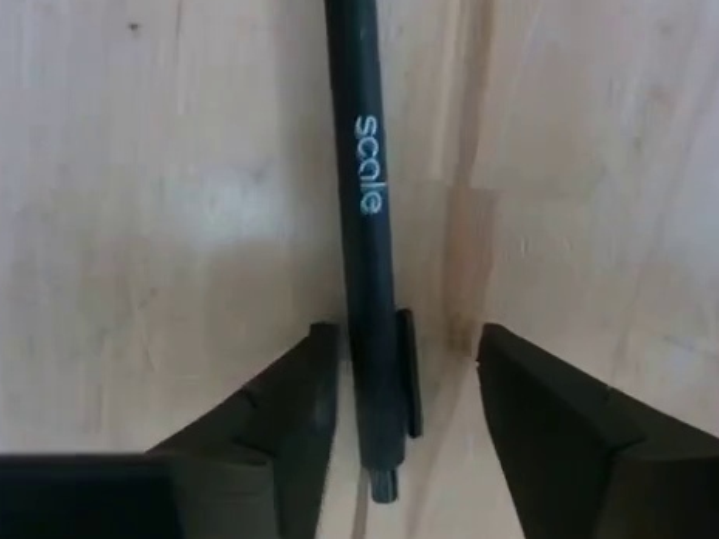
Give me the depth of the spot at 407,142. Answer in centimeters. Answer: Roughly 10.4 cm.
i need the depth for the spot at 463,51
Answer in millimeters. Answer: It's 103 mm away.
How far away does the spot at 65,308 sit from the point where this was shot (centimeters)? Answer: Estimated at 10.9 cm.
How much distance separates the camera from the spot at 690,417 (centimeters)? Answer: 11.8 cm or so.
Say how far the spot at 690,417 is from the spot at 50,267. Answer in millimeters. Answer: My estimate is 151 mm.
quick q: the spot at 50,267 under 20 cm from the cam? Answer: yes
